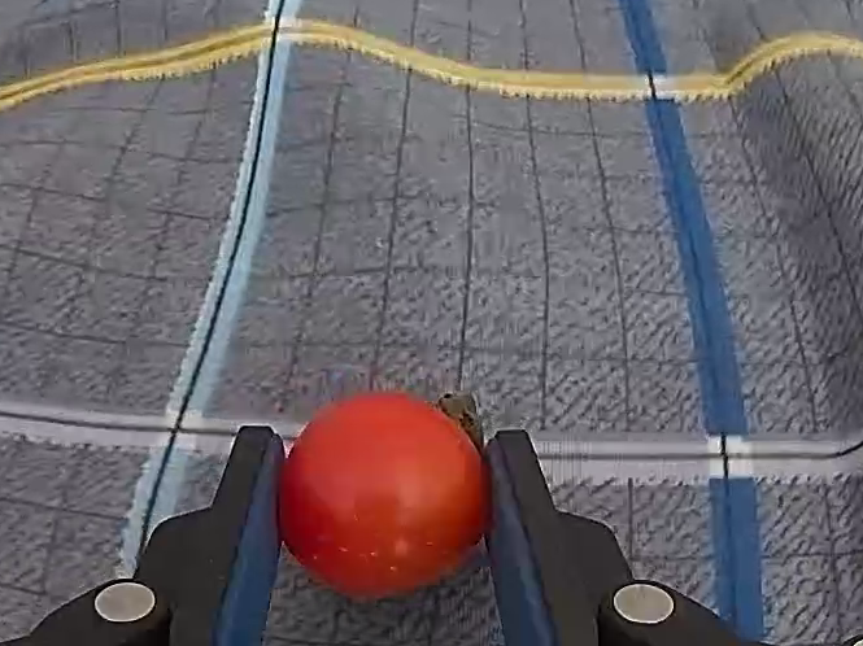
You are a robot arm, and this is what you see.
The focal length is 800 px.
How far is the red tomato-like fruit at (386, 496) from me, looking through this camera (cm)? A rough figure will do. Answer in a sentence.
The red tomato-like fruit at (386, 496) lies at roughly 10cm from the camera.
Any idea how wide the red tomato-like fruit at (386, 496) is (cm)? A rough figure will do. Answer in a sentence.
The true width of the red tomato-like fruit at (386, 496) is 3cm.
